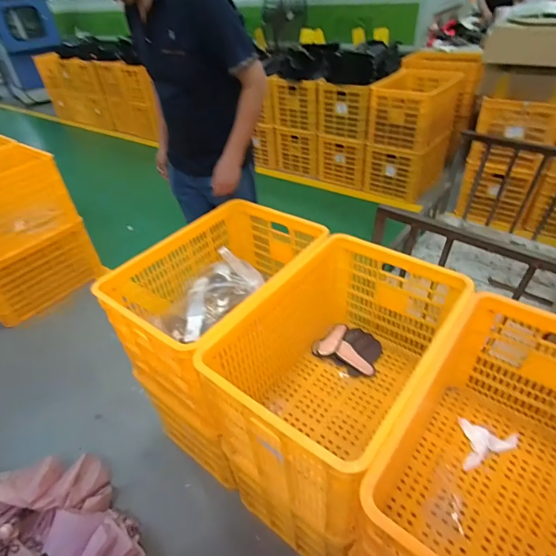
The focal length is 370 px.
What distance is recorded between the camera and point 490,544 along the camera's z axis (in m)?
0.821

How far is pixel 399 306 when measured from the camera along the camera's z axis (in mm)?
1134

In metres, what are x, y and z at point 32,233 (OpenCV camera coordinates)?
(-1.307, -0.235, 1.985)

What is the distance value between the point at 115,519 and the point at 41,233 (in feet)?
5.001

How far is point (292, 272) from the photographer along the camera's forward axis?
3.319ft

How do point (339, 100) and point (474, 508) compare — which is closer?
point (474, 508)

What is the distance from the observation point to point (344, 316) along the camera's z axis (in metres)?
1.287

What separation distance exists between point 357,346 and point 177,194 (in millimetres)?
955

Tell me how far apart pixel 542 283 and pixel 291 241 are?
108.5cm

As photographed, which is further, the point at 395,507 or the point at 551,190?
the point at 551,190

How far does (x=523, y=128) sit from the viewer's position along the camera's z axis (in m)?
2.024

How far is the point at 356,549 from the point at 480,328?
0.589 metres

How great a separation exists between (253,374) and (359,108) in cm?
219.8

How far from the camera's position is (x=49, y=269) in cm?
210.6

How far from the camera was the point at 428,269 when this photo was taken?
0.994 m

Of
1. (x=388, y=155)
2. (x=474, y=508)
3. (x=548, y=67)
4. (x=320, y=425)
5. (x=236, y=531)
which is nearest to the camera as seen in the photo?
(x=474, y=508)

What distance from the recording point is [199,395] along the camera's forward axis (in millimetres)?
963

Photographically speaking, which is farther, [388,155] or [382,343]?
[388,155]

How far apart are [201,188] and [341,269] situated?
67.4cm

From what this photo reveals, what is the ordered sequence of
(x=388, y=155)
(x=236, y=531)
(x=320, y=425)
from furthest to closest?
(x=388, y=155) → (x=236, y=531) → (x=320, y=425)

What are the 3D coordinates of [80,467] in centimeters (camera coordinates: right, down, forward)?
(-66.1, 63.3, 124.9)

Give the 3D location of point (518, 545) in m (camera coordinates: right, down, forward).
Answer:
(0.525, 0.585, 0.815)

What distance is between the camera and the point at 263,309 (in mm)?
967
